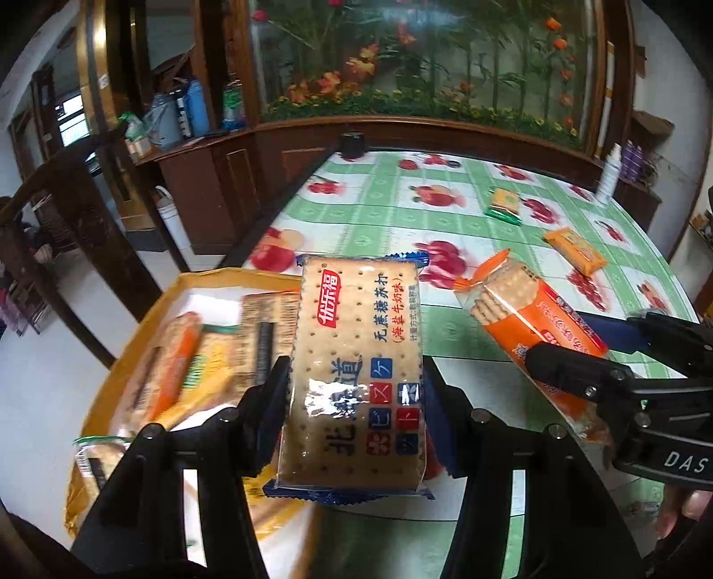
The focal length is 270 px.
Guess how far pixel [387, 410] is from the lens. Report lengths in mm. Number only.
97

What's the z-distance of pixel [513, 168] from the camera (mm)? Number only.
533

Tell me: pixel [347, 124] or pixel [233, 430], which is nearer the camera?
pixel [233, 430]

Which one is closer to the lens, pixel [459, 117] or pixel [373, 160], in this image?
pixel [373, 160]

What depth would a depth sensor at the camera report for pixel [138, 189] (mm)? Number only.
473

